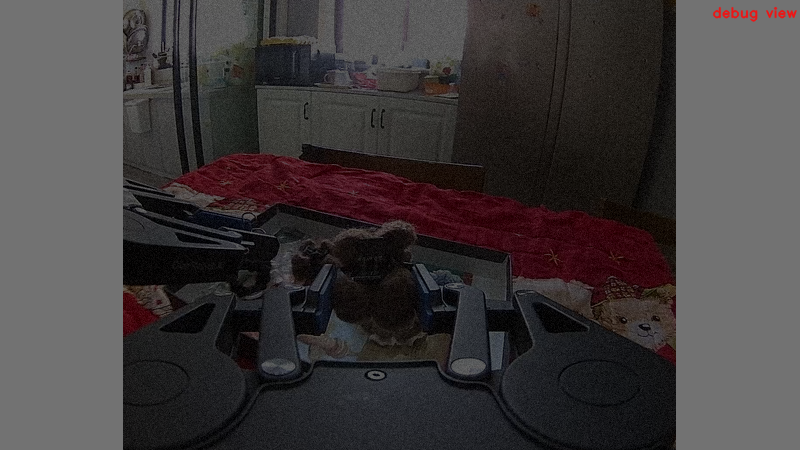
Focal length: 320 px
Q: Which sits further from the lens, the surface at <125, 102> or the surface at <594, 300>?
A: the surface at <125, 102>
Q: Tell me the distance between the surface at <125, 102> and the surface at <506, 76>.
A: about 305.2 centimetres
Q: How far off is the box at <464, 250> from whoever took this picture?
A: about 38.9 centimetres
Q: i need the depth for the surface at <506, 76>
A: about 118.7 centimetres
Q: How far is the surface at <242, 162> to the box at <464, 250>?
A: about 52.7 centimetres
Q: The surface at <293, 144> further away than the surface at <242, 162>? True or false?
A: true
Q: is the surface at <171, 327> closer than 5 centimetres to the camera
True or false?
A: false
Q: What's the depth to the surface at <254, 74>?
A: about 198.3 centimetres
